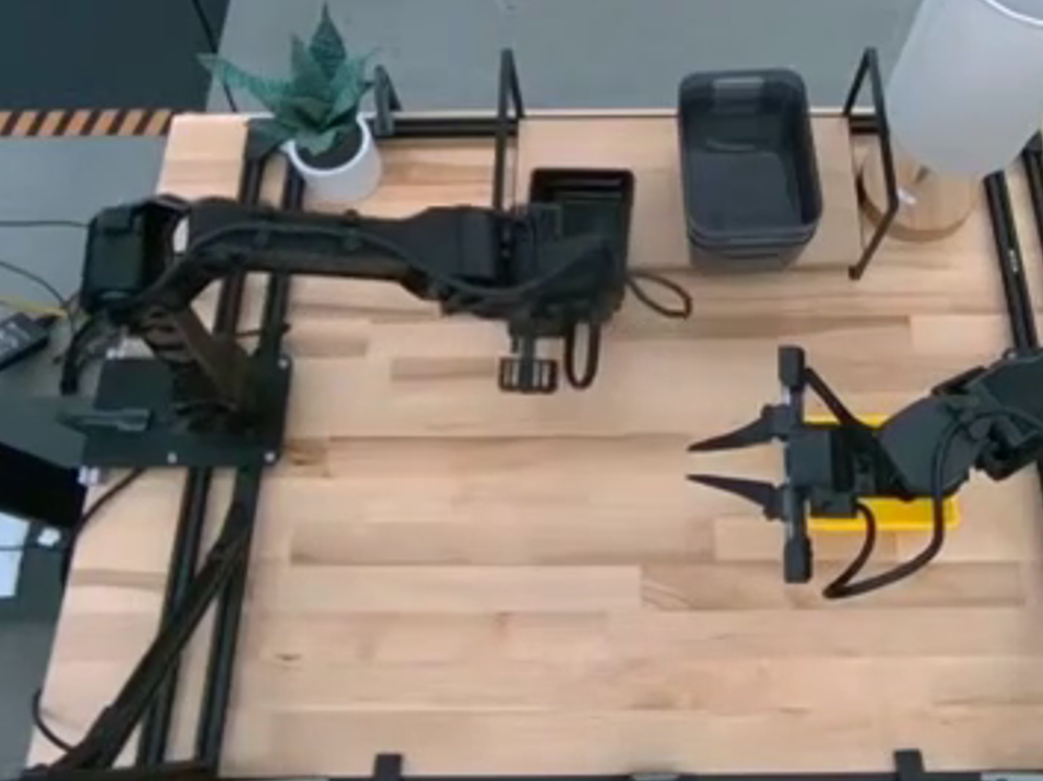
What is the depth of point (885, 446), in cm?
71.4
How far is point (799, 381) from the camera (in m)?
0.733
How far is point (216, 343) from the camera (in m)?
0.893
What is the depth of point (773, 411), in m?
0.740
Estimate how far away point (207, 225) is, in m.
0.660
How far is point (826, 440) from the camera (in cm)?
66.6
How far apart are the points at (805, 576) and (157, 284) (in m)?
0.514
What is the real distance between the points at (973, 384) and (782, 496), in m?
0.171
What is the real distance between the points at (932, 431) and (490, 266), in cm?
34.5
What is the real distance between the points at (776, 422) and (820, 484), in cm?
8.3
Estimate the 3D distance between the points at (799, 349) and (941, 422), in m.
0.133
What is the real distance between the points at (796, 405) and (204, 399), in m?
0.555
